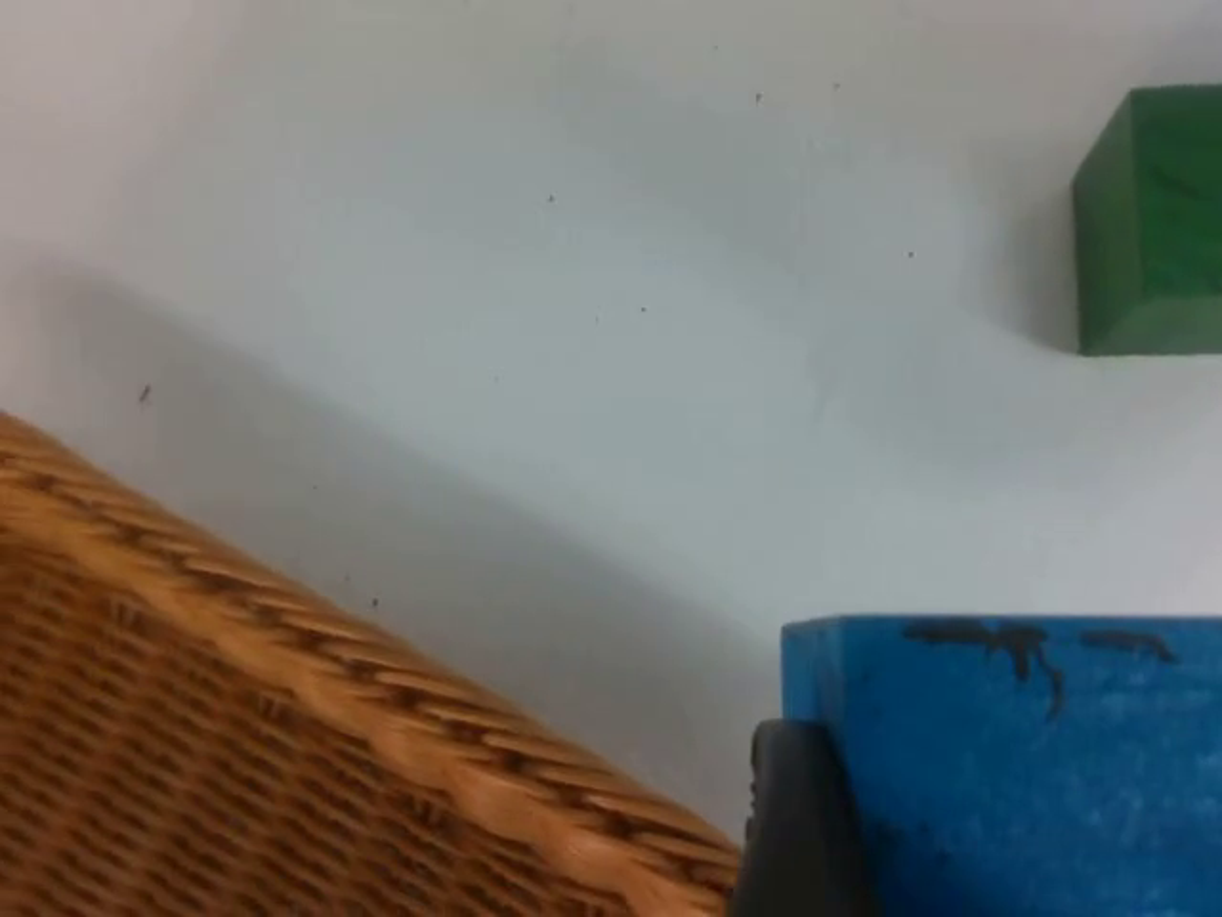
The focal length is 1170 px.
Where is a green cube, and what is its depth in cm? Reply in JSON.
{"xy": [1150, 218], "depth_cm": 25.3}
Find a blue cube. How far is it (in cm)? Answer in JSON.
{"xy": [1012, 767], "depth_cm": 10.1}
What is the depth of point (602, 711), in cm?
29.8
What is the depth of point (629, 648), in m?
0.300
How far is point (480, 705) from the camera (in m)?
0.240
